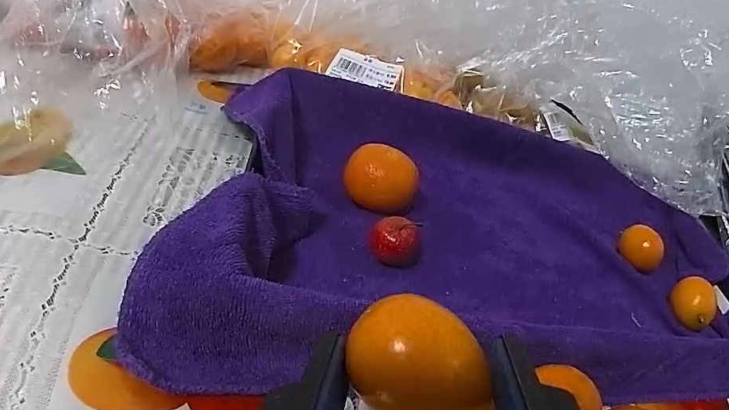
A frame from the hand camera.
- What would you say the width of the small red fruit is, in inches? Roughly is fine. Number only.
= 1
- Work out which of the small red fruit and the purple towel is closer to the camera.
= small red fruit
